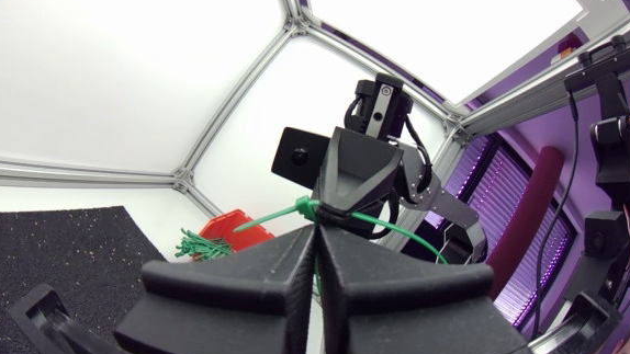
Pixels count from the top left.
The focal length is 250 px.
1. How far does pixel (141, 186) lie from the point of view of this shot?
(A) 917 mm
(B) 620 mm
(B)
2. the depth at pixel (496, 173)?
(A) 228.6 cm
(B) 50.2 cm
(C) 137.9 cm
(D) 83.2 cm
(A)
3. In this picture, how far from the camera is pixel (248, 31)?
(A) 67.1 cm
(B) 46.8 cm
(A)
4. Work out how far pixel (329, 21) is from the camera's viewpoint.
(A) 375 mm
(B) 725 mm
(B)
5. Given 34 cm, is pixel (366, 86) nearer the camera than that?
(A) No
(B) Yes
(B)
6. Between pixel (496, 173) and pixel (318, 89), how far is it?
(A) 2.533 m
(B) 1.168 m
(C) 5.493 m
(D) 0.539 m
(A)
